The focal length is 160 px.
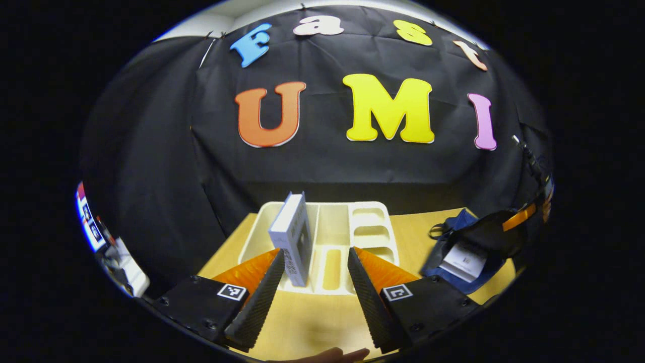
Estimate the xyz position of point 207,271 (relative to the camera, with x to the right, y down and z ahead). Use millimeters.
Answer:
(-370, 324, 343)

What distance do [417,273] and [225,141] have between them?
0.85 meters

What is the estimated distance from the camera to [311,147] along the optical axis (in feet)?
1.68

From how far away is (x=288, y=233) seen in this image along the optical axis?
24.1 cm

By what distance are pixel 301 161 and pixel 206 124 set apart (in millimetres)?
459

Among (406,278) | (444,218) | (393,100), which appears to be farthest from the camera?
(444,218)

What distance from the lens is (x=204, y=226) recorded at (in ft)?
2.04

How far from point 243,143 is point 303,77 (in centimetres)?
34.8

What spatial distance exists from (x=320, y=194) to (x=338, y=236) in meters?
0.19

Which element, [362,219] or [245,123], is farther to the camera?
[245,123]

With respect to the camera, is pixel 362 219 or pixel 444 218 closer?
pixel 362 219

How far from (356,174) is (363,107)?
258 millimetres

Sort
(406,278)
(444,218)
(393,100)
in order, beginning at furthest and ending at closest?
(444,218)
(393,100)
(406,278)

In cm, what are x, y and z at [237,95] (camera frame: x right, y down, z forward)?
(-32.6, -39.0, 46.2)

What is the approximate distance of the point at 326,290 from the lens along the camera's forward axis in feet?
1.07

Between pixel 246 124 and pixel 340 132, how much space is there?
0.34 m

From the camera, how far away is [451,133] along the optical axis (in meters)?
0.43

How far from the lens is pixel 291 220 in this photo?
0.871 feet

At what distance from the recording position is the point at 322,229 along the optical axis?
463mm

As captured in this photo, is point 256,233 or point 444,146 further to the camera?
point 444,146

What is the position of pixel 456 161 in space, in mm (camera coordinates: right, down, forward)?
(552, -104, 471)

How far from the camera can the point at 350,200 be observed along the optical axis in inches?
22.69

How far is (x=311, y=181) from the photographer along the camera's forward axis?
0.56 m
